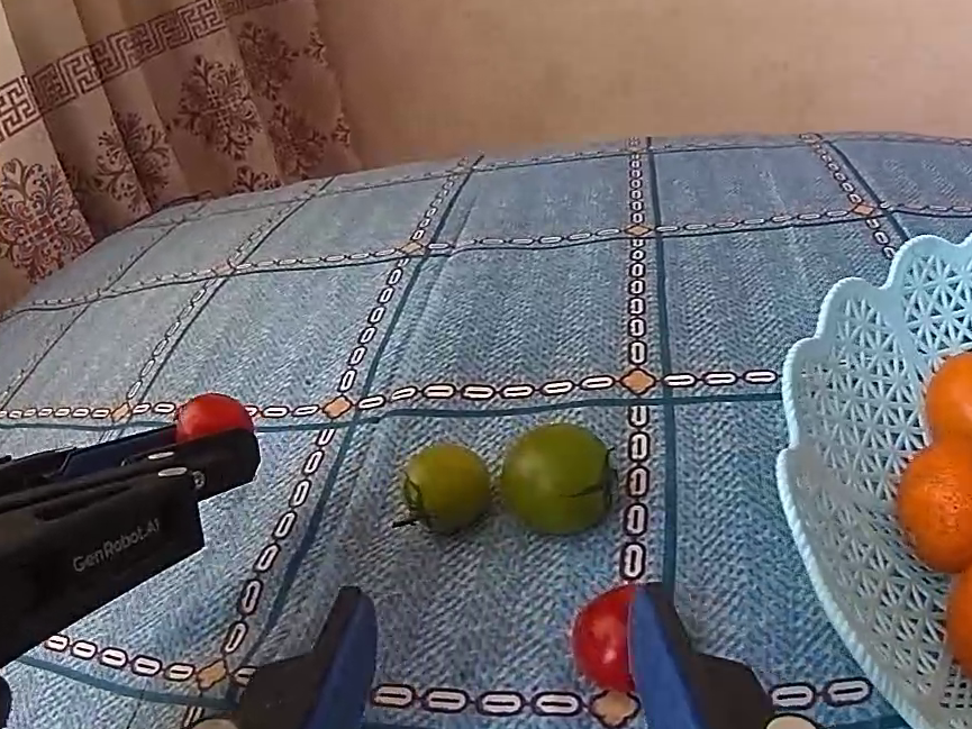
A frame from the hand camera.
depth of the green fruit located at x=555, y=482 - 0.205 m.
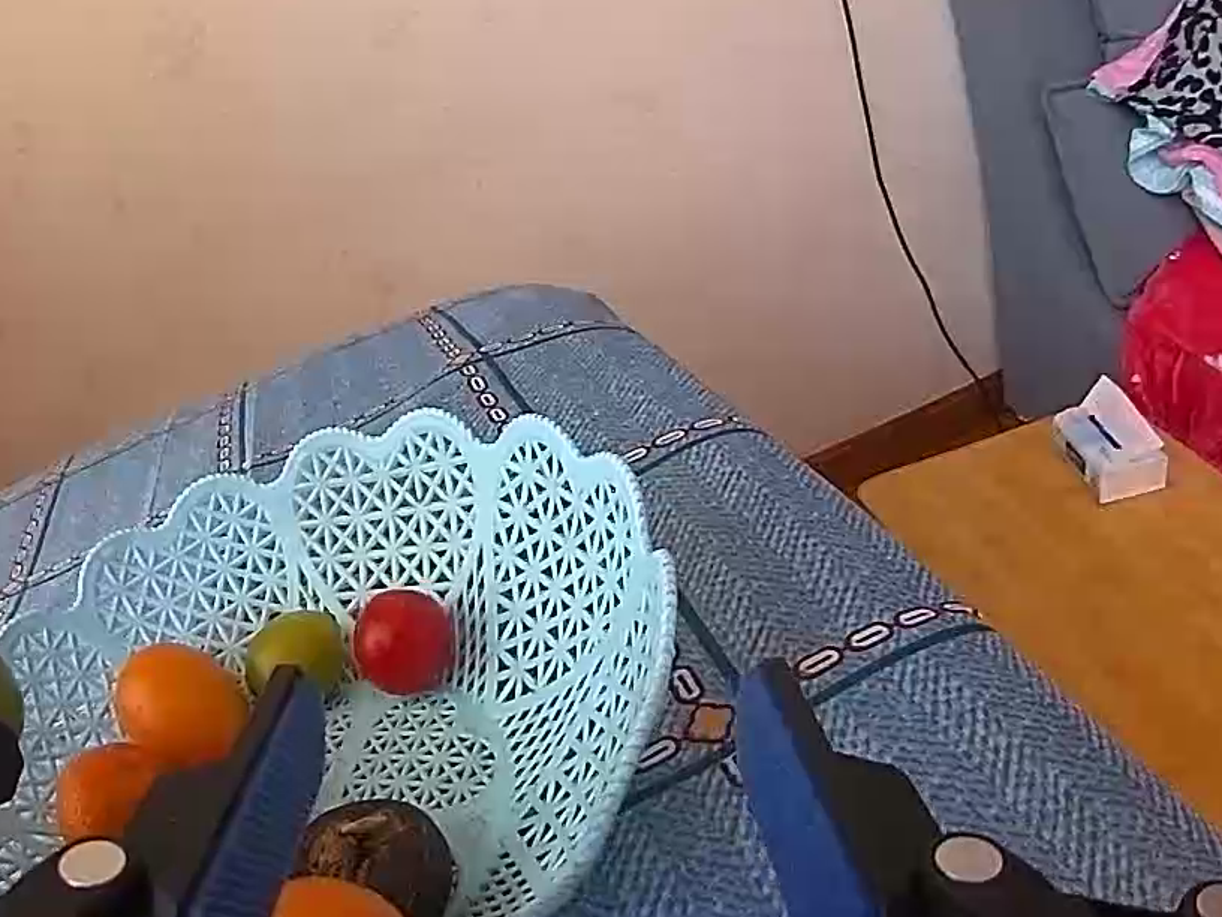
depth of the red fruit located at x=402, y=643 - 0.246 m.
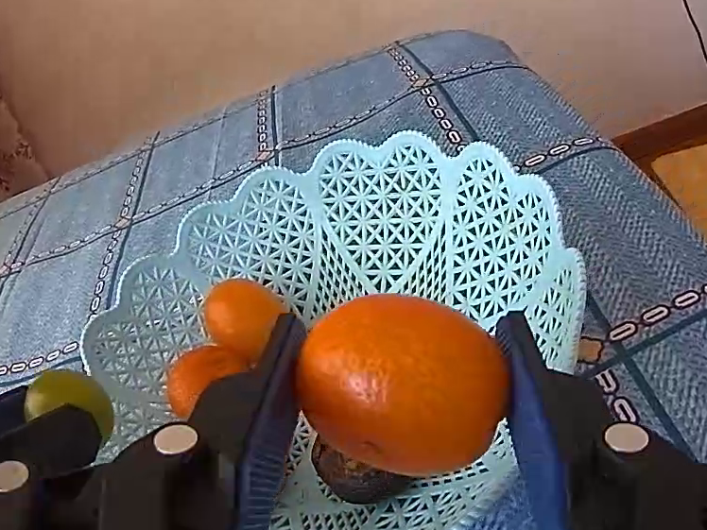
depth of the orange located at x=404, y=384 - 0.096 m.
